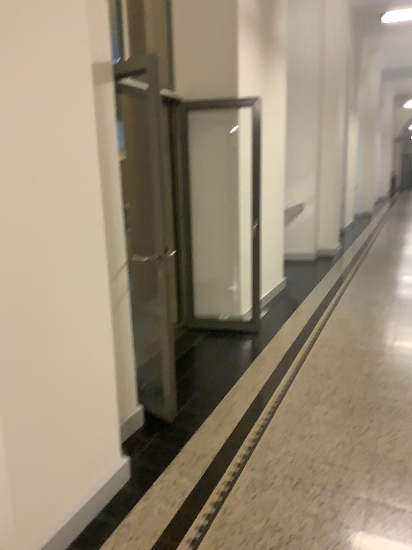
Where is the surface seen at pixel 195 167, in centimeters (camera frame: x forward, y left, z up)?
(427, 9, 95)

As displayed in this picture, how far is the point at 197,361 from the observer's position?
3.75m

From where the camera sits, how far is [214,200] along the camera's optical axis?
429 cm

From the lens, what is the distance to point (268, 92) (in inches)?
178

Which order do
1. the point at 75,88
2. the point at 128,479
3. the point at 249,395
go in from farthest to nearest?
the point at 249,395
the point at 128,479
the point at 75,88

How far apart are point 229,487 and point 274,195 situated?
3.15 m

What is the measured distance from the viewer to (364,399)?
311cm

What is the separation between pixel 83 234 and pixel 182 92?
2.62 meters

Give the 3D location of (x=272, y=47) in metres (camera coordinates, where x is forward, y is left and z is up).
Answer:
(4.36, -0.64, 2.12)

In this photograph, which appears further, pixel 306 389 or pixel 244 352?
pixel 244 352

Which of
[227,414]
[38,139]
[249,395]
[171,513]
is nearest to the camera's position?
[38,139]

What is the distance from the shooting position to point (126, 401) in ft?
8.48

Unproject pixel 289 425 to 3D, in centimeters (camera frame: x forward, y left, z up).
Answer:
(282, -52, -97)

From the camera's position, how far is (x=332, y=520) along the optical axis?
79.1 inches

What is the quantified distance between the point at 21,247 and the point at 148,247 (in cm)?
104

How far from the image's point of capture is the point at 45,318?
1.76 m

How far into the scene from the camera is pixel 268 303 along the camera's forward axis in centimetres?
489

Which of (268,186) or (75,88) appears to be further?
(268,186)

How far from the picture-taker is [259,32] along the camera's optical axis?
14.4 ft

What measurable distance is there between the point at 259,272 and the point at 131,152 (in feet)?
6.88

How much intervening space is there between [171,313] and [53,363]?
1000mm

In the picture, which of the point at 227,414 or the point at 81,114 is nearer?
the point at 81,114

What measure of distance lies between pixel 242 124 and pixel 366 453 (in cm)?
275
